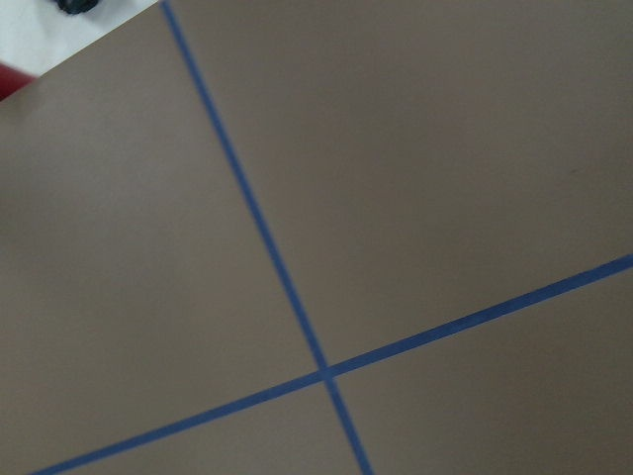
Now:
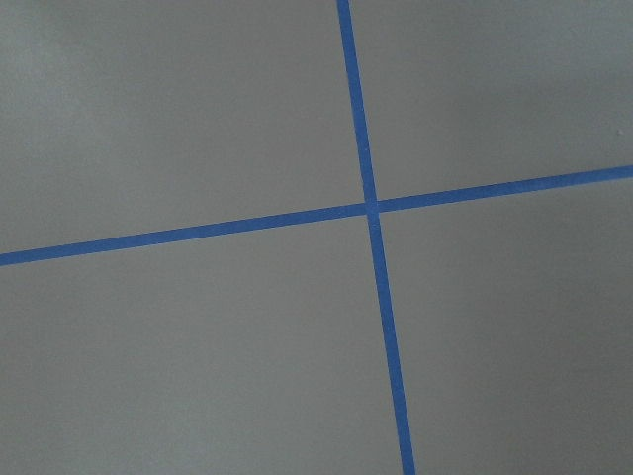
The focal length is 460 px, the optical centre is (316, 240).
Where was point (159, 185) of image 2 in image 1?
[152, 390]
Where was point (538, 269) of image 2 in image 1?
[495, 401]
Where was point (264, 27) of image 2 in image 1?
[199, 237]
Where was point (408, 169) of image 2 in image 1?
[349, 331]
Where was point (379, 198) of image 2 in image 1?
[329, 364]
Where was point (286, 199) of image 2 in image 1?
[252, 381]
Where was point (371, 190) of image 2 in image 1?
[321, 357]
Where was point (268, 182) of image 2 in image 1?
[234, 369]
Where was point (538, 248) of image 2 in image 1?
[490, 381]
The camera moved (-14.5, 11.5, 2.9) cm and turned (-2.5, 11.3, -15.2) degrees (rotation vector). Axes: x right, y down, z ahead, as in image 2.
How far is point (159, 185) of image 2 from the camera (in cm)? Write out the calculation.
In image 1: (152, 390)
Lens distortion: small
Without the rotation = (152, 390) rotated by (2.5, -11.3, 15.2) degrees = (8, 318)
Shift in x = 8 - 159 = -151 px
Pixels from centre = 8 - 316 = -308 px
Depth = (focal length * move right - pixels from centre * move ahead) / shift = (460 * (-14.5) - (-308) * 2.9) / (-151) = (-6670 - (-893.2)) / (-151) = -5776.8 / (-151) = 38.3 cm
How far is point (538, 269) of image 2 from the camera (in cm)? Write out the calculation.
In image 1: (495, 401)
Lens distortion: small
Without the rotation = (495, 401) rotated by (2.5, -11.3, 15.2) degrees = (354, 399)
Shift in x = 354 - 538 = -184 px
Pixels from centre = 354 - 316 = 38 px
Depth = (focal length * move right - pixels from centre * move ahead) / shift = (460 * (-14.5) - 38 * 2.9) / (-184) = (-6670 - 110.2) / (-184) = -6780.2 / (-184) = 36.8 cm
